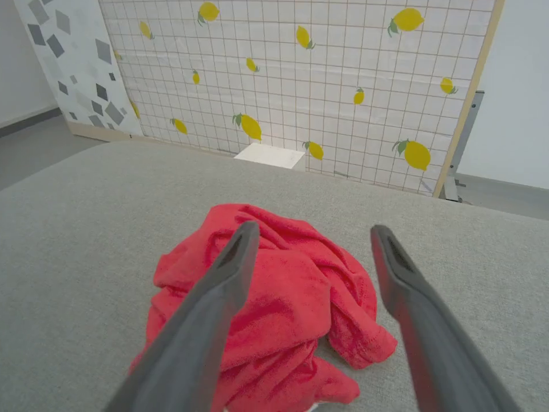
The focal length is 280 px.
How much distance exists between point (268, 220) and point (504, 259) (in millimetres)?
270

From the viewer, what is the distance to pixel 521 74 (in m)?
0.728

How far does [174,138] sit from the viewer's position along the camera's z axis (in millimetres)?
1244

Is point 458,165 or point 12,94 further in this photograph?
point 12,94

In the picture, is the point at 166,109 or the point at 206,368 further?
the point at 166,109

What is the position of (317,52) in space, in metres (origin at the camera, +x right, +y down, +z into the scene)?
(0.123, -0.436, 0.788)

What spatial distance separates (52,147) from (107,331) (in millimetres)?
1608

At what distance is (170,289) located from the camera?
18.8cm

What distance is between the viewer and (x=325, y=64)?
796 mm

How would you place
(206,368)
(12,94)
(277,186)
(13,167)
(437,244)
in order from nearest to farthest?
(206,368)
(437,244)
(277,186)
(13,167)
(12,94)

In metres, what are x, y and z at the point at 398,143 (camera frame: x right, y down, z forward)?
(0.378, -0.190, 0.821)

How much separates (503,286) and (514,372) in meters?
0.090

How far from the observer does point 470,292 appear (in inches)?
9.88

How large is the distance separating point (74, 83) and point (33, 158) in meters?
0.415

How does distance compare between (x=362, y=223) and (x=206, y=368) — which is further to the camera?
(x=362, y=223)

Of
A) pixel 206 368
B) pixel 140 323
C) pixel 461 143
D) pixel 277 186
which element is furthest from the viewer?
pixel 461 143

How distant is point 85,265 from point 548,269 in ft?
1.643

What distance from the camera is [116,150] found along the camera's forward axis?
576 mm

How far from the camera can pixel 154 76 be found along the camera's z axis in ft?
3.609

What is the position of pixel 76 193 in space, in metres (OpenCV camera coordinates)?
(-0.290, -0.018, 0.441)

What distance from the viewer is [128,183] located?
0.451 meters

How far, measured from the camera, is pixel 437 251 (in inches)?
11.69

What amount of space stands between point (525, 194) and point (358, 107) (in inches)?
27.09
